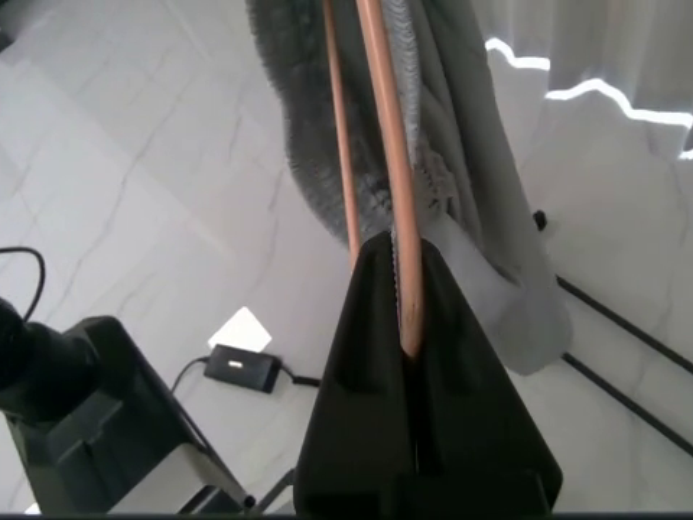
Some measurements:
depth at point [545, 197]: 1.3 m
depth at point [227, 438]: 1.2 m
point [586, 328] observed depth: 1.1 m
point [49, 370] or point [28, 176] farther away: point [28, 176]
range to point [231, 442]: 1.2 m
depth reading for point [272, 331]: 1.4 m
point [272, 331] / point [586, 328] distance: 0.8 m
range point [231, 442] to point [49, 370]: 0.9 m
